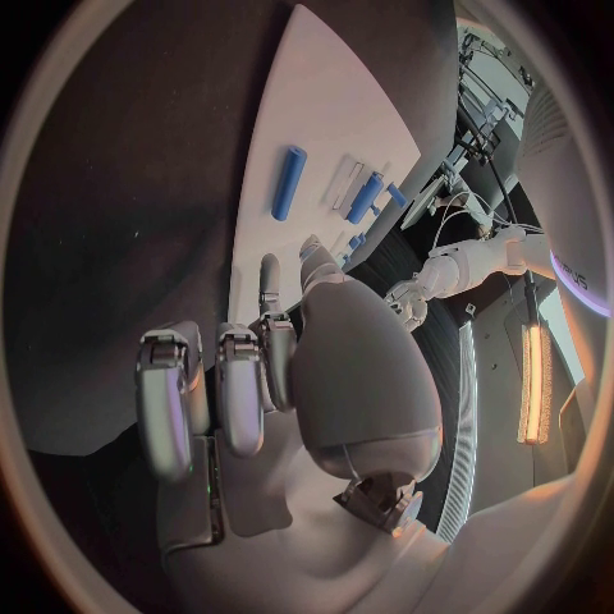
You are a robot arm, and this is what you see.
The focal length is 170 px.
Q: Okay, how far behind the spot at x=319, y=117 does the spot at x=375, y=140 sit?
(1) 0.038 meters
(2) 0.055 meters
A: (2)
Q: the spot at x=440, y=361 further from lens than the spot at x=196, y=244
(1) No
(2) Yes
A: (2)
Q: Need depth of the spot at x=209, y=214 from the camera.
(1) 0.050 meters
(2) 0.023 meters
(3) 0.107 meters
A: (3)
Q: What's the range from the camera to the spot at x=234, y=236?
(1) 0.270 meters
(2) 0.137 meters
A: (2)
Q: The spot at x=445, y=330 is how far from the camera?
(1) 1.928 meters
(2) 1.064 meters
A: (1)
